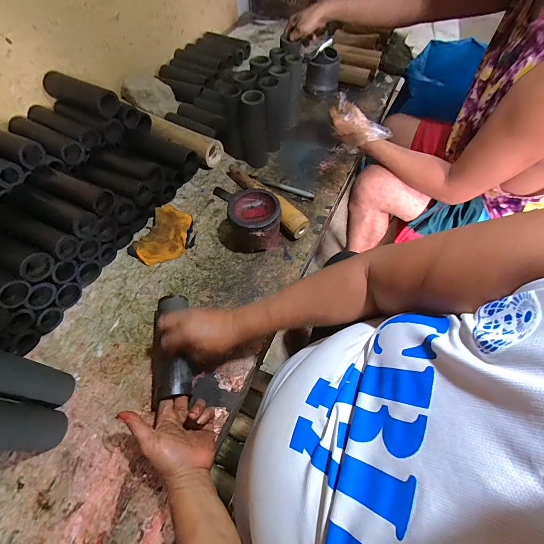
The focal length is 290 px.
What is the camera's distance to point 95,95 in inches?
27.25

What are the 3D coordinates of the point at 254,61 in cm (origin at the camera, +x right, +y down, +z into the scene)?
(-4.5, -54.1, 75.2)

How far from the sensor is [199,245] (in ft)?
2.19

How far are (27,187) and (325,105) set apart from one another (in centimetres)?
85.6

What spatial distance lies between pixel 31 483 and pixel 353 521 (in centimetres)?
49.2

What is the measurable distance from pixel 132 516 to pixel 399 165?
0.83 metres

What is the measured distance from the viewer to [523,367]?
18.9cm

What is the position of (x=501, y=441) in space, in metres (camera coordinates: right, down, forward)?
(0.145, 0.107, 0.185)

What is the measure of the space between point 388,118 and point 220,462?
124.3 cm

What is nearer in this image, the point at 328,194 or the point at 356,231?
the point at 328,194

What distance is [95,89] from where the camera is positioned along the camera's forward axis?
2.273 ft

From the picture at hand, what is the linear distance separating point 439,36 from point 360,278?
4.663 feet

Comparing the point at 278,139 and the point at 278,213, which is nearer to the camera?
the point at 278,213

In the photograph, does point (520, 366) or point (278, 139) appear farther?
point (278, 139)

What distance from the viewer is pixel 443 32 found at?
1.22 metres

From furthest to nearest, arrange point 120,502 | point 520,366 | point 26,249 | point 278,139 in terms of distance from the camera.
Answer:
1. point 278,139
2. point 26,249
3. point 120,502
4. point 520,366

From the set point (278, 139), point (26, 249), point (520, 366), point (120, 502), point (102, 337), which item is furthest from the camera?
point (278, 139)

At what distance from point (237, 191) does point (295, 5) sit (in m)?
1.06

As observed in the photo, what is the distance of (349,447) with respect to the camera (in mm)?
270

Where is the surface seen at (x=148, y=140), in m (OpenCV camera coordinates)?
(-0.315, -0.338, 0.747)

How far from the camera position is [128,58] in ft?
2.95

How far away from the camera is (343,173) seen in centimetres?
79.4

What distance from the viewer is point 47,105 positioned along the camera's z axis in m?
0.74
